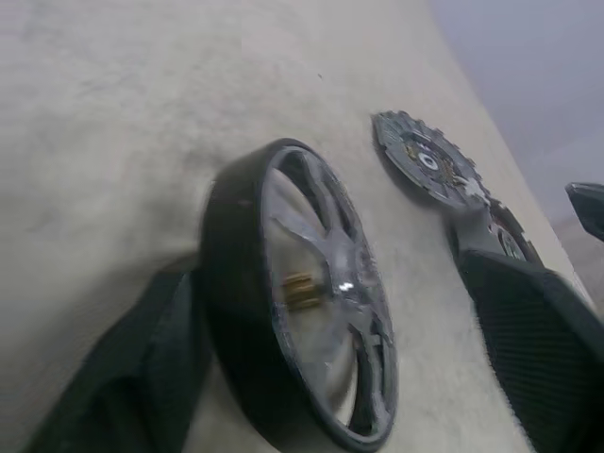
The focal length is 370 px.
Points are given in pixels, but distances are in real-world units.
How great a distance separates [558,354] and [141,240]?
9.5 centimetres

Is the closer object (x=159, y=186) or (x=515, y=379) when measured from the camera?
(x=515, y=379)

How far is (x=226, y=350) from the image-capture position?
7.6cm

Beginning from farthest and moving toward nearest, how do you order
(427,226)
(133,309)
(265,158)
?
(427,226) → (265,158) → (133,309)

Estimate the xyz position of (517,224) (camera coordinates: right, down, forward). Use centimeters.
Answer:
(17.2, -0.3, 29.5)

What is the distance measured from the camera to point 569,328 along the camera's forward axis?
6.3cm

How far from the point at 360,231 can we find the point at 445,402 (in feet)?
0.29

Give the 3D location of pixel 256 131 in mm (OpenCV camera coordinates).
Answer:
(-19, -41, 157)

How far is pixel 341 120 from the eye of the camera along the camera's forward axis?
22.2cm

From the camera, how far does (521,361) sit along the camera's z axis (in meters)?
0.07

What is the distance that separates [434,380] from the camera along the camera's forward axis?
164 mm

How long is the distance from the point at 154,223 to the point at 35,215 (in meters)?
0.03

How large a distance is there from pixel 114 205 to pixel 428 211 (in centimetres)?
20.5

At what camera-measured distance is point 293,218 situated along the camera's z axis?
0.12 m

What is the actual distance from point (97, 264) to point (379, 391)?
0.09m

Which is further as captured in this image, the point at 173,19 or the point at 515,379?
the point at 173,19

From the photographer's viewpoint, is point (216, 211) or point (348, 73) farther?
point (348, 73)

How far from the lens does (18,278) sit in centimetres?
7.6

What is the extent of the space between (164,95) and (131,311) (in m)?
0.09

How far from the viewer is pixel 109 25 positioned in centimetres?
12.7

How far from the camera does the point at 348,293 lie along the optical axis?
12.2 cm

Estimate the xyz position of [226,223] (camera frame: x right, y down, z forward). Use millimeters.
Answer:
(-17, -1, 83)

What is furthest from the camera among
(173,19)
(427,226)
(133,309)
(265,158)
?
(427,226)
